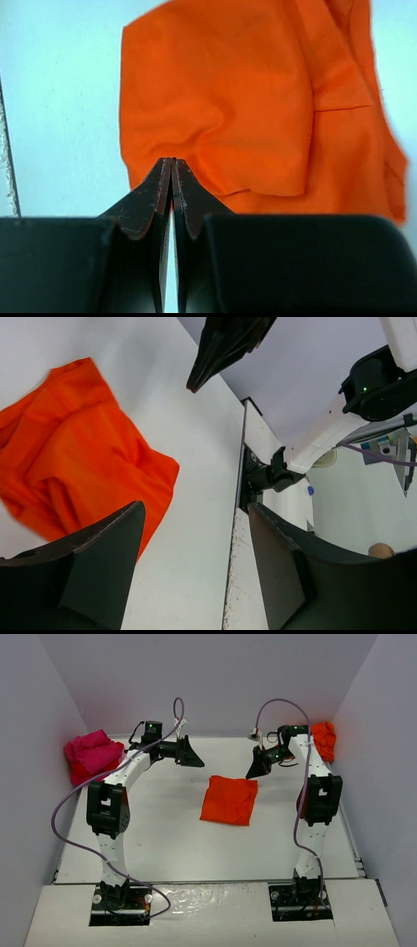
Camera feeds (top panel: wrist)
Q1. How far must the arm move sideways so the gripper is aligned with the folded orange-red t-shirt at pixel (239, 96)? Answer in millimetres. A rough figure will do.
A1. Right by 54mm

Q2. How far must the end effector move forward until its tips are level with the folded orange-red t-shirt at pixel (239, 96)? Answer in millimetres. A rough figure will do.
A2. Approximately 103mm

